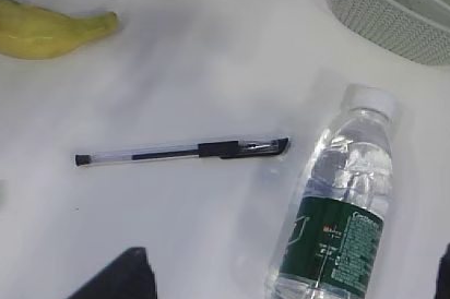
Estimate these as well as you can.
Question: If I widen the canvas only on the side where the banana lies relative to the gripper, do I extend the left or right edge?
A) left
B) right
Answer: A

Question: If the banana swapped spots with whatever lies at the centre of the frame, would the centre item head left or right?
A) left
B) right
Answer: A

